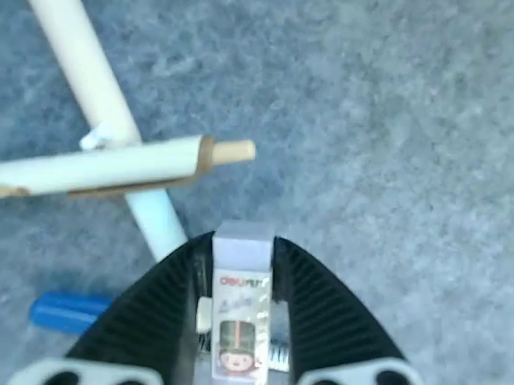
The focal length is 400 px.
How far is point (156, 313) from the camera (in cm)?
9.1
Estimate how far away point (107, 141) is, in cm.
11.5
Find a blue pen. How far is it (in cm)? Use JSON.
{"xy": [63, 311], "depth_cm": 13.8}
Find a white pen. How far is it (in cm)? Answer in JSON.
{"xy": [77, 45], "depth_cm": 11.0}
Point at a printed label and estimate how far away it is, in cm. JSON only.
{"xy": [239, 314], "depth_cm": 11.8}
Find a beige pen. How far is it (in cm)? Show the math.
Location: (95, 171)
Edge pixels: (108, 150), (114, 192)
Size in pixels = √((114 - 108)² + (192 - 150)²) = 42 px
True size ≈ 1.2 cm
Depth = focal length · true size / size in pixels = 400 · 1.2 / 42 = 11.4 cm
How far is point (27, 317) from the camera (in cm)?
14.9
